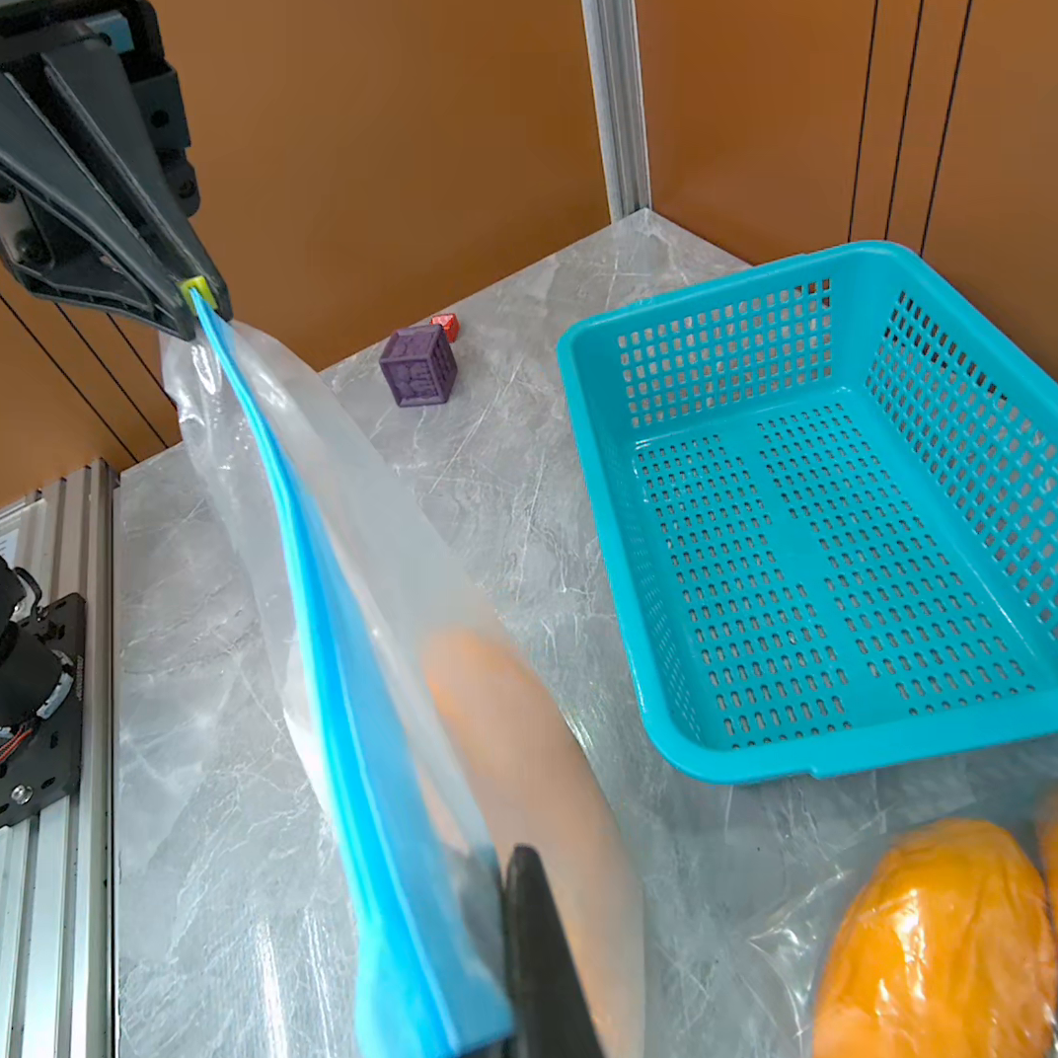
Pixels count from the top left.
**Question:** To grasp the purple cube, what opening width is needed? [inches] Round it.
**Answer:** 3

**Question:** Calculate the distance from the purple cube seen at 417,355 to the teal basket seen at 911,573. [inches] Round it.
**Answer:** 18

